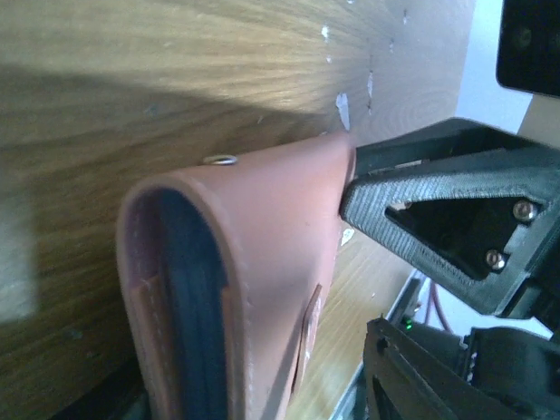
> quick check: the spot at pixel (116, 197) or the spot at pixel (446, 124) closer to cam?
That would be the spot at pixel (116, 197).
> Which one's further back, the spot at pixel (225, 131) or the spot at pixel (167, 35)?
the spot at pixel (225, 131)
> I want to know how far the spot at pixel (386, 339) is from the camera.
Estimated at 77 mm.
> From where this photo was taken, how far away is the spot at pixel (379, 261)?
277 mm or so.
> Estimate the true distance between the spot at pixel (379, 261) and the spot at pixel (225, 131).
I'd say 213 mm.
> Need depth of the spot at pixel (328, 397) from the camera.
Roughly 231 mm.
